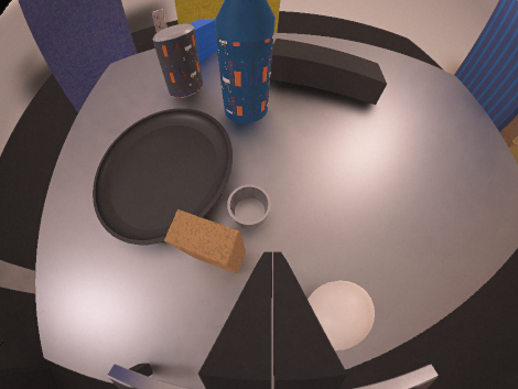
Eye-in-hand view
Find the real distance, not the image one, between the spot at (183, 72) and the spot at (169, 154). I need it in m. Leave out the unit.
0.141
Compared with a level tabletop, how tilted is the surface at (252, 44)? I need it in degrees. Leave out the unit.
90
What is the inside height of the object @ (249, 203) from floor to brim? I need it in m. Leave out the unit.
0.022
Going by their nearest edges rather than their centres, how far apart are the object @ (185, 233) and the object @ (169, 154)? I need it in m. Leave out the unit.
0.007
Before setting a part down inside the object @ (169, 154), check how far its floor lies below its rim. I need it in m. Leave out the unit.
0.016
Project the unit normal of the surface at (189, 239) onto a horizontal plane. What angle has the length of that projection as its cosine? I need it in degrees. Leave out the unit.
90
